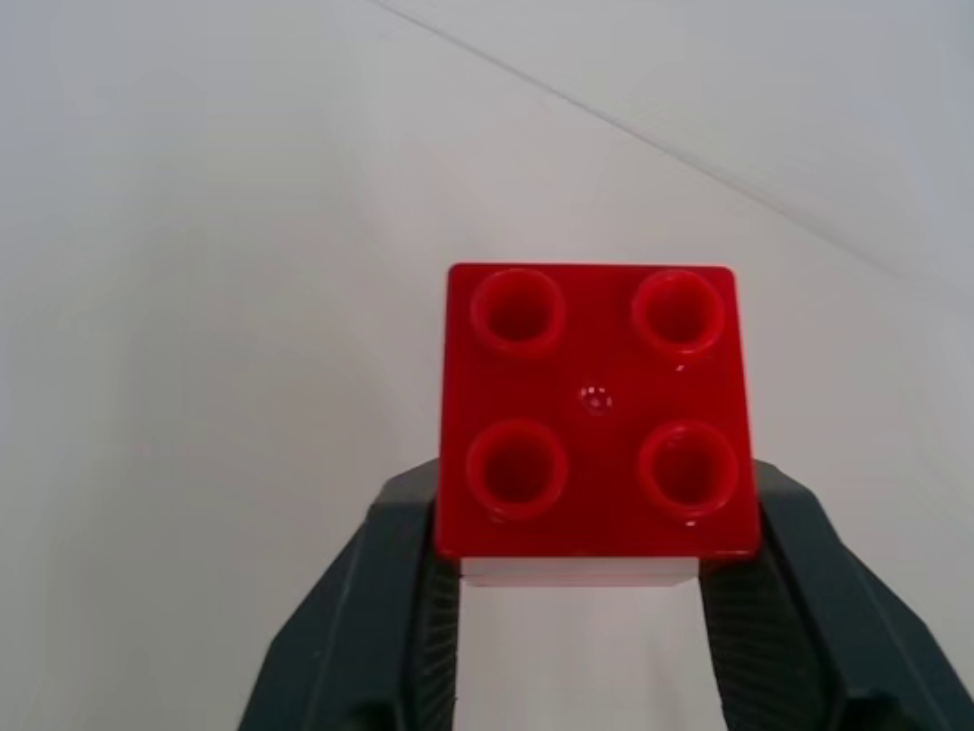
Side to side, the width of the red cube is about 3.1 centimetres.
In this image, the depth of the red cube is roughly 7.3 centimetres.
